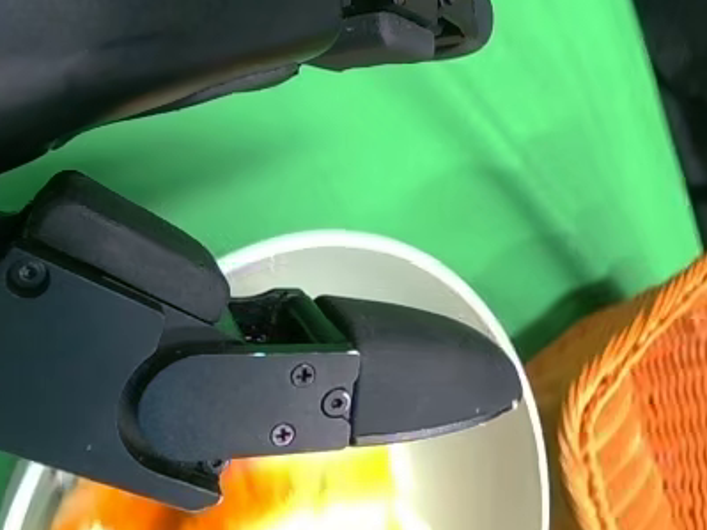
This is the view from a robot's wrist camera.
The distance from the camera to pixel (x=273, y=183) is 29.9 cm.
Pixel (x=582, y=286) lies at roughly 43.2 cm from the camera.
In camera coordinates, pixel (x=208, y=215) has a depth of 28.0 cm.
